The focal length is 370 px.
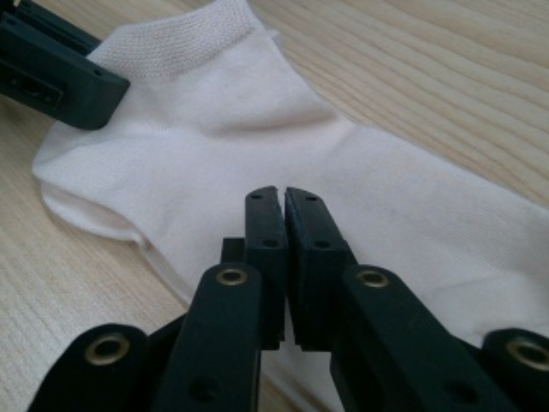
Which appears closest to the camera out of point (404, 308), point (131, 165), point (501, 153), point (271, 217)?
point (404, 308)

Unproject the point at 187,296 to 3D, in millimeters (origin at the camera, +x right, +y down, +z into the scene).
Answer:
(-23, 24, 97)

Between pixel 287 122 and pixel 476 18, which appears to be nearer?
pixel 287 122

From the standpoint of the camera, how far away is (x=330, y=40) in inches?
6.45

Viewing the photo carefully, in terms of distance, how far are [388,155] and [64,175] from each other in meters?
0.097

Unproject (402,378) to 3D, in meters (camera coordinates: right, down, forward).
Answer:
(0.017, 0.023, 0.050)

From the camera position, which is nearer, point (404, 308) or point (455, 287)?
point (404, 308)

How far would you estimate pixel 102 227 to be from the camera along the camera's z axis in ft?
0.352

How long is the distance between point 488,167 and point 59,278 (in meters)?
0.145

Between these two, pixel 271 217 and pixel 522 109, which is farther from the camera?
pixel 522 109

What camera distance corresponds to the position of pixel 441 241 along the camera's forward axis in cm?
9.9

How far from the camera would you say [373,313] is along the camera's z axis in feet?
0.200

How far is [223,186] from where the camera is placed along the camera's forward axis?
0.361ft

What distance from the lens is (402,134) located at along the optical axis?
13.7 centimetres

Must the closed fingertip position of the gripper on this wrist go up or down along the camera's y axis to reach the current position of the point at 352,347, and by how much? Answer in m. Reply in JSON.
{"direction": "down", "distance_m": 0.019}

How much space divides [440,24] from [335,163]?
0.102 m

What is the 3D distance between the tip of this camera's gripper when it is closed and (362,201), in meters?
0.025

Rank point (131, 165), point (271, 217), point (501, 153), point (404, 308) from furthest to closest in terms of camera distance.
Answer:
point (501, 153), point (131, 165), point (271, 217), point (404, 308)

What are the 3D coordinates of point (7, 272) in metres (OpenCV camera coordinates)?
(-0.085, 0.021, 0.113)

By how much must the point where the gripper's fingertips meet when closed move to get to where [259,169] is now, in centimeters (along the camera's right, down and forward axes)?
(-0.6, -1.8, 0.2)

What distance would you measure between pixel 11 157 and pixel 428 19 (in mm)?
183

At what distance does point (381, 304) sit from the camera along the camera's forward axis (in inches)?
2.48

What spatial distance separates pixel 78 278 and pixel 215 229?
49 millimetres

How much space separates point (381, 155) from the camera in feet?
0.354

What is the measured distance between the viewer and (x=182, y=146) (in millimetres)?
118

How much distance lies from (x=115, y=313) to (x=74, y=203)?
0.035 metres

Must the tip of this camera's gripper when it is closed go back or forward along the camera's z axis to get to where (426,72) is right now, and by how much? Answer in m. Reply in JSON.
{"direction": "forward", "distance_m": 0.040}
